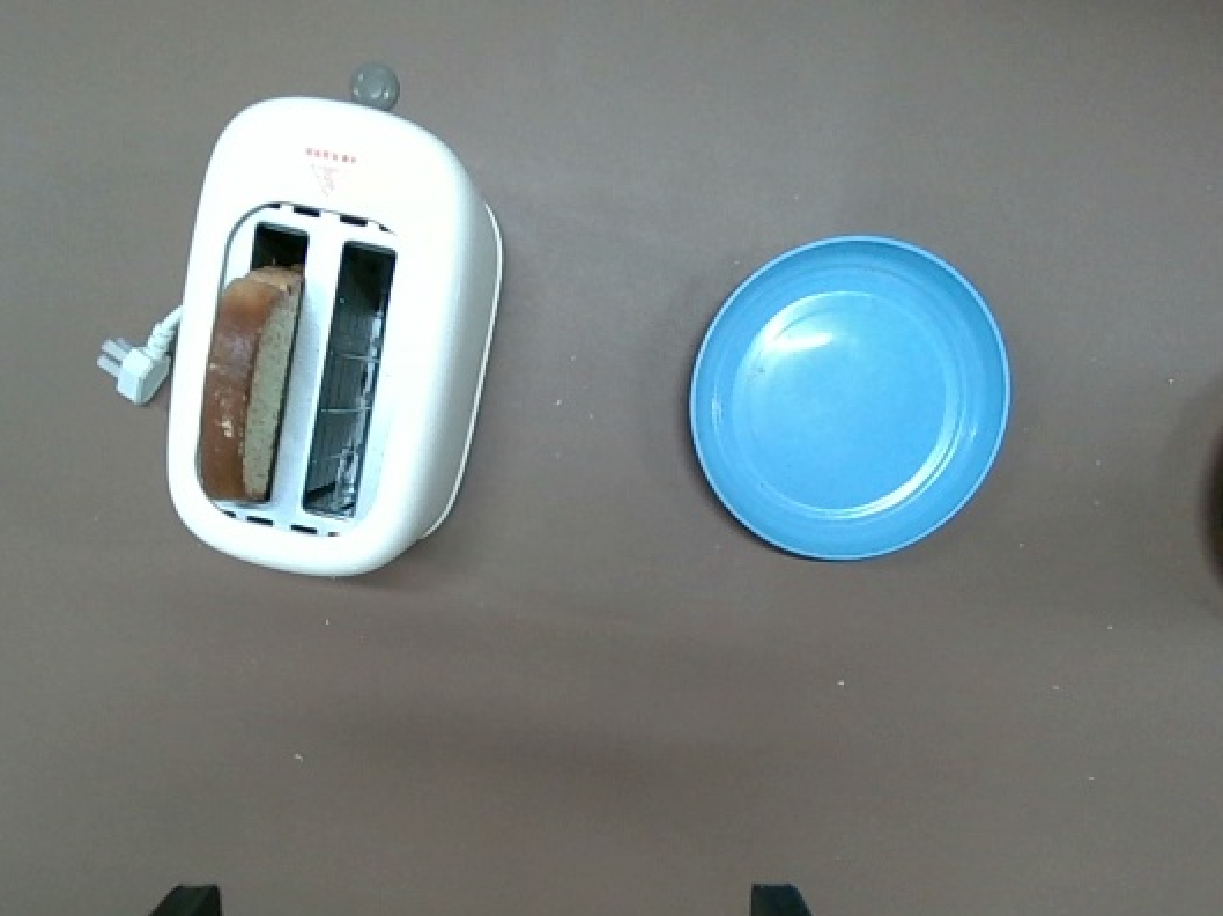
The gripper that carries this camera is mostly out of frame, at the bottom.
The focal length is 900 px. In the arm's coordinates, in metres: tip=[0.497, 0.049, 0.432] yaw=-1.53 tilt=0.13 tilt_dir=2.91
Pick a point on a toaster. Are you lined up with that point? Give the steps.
Toaster: pixel (343, 336)
Where the gripper would land: (553, 520)
Gap right in the image: about -0.098 m
Gap up in the image: about 0.115 m
Image right, in the arm's axes = (cos(yaw), sin(yaw)) = (cos(-1.53), sin(-1.53)) = (0.041, -0.999)
Image up, in the arm's axes = (-sin(yaw), cos(yaw)) = (0.999, 0.041)
Move = gap right * image right + gap up * image up = -0.098 * (0.041, -0.999) + 0.115 * (0.999, 0.041) = (0.111, 0.103) m
Target = tip + move = (0.497, 0.049) + (0.111, 0.103) = (0.608, 0.152) m
Distance to move = sqrt(0.111^2 + 0.103^2) = 0.151 m
Lined up (within 0.02 m)? 0.151 >= 0.02, so no
